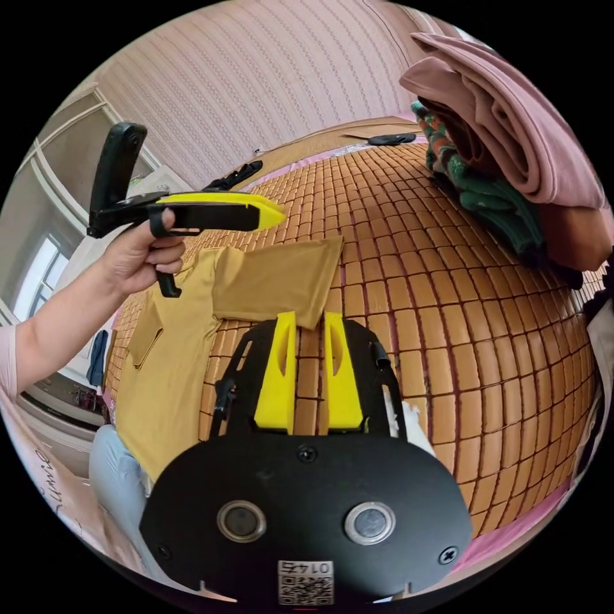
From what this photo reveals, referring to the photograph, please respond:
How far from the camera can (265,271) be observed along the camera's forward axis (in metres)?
0.25

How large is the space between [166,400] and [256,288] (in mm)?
234

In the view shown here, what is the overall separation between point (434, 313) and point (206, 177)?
1.90m

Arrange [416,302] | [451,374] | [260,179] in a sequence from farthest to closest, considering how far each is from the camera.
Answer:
[260,179]
[416,302]
[451,374]

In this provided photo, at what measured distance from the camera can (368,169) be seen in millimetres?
307

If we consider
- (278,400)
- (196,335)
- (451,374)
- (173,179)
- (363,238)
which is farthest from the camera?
(173,179)

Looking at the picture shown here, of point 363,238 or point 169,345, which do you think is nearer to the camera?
point 363,238

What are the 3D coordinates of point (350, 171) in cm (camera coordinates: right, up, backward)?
(9.9, 32.8, -33.1)

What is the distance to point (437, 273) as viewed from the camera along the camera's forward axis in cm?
14.9

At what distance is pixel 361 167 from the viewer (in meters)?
0.32

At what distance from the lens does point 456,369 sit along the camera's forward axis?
108 mm

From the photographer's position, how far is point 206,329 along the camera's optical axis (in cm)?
24.8

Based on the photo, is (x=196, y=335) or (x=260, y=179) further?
(x=260, y=179)

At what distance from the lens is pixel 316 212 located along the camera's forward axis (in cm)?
28.2

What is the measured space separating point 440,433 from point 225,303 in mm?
297

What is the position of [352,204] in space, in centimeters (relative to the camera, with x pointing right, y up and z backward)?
(7.5, 18.0, -25.8)

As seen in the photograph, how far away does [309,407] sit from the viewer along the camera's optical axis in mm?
144

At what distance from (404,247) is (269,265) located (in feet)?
0.60

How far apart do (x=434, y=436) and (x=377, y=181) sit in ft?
1.25

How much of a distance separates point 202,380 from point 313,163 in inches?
25.09

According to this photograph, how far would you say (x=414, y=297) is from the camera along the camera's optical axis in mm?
150

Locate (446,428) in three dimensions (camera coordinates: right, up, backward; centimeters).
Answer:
(10.2, -8.3, -9.1)

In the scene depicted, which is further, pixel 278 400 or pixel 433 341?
pixel 433 341
